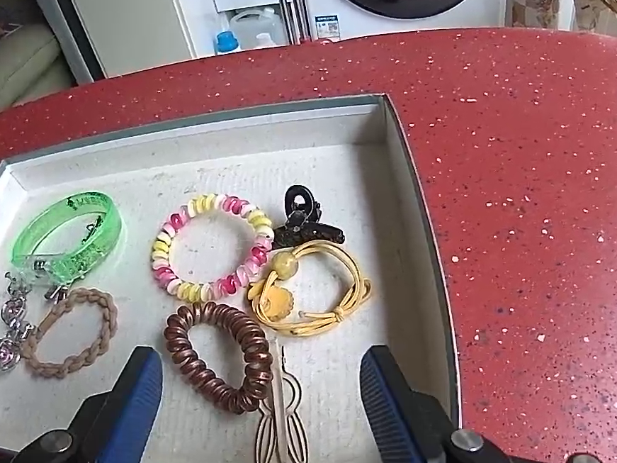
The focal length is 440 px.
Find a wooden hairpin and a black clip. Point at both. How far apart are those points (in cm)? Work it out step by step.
Wooden hairpin: at (282, 430), depth ≈ 16.6 cm
Black clip: at (307, 220), depth ≈ 21.3 cm
Offset in the image plane ≈ 8.8 cm
Depth offset = 21.3 - 16.6 = 4.7 cm
Total distance = √(offset in the image plane² + depth offset²) = √(8.8² + 4.7²) = 10.0 cm
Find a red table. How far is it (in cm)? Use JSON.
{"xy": [590, 259], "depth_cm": 18.3}
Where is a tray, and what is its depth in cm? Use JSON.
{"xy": [420, 217], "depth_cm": 18.7}
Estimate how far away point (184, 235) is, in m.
0.248
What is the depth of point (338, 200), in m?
0.241
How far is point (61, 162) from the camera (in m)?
0.297
